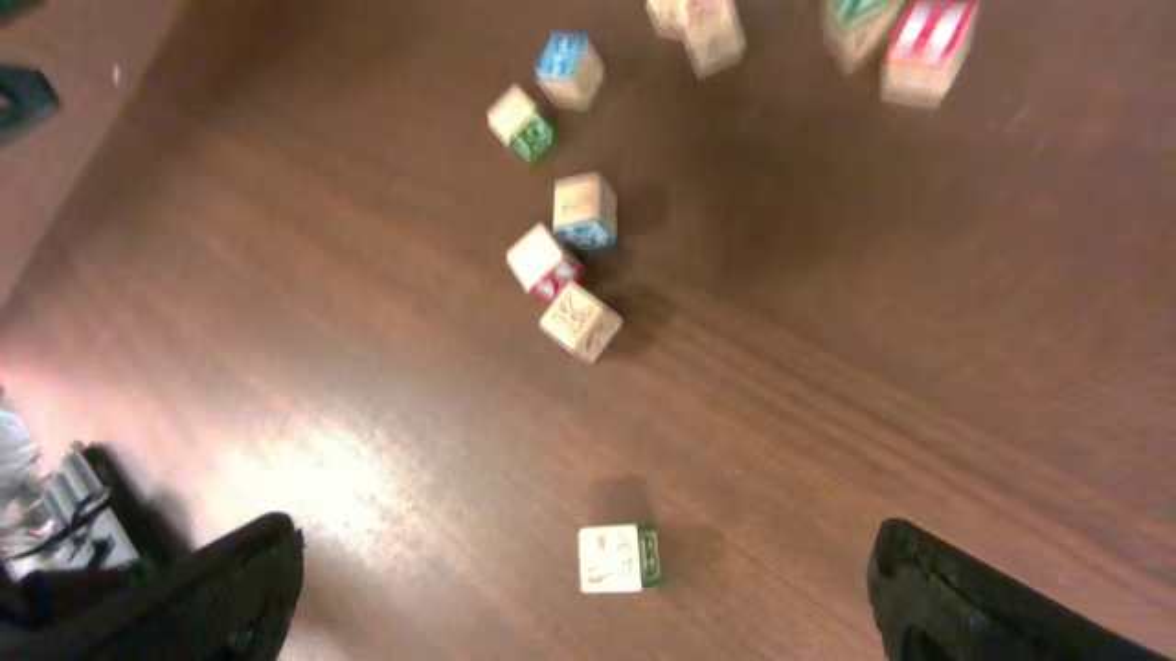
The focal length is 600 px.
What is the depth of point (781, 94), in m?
0.359
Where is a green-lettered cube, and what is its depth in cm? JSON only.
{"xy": [618, 548], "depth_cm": 28.4}
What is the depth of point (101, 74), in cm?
74.9
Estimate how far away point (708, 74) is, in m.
0.386
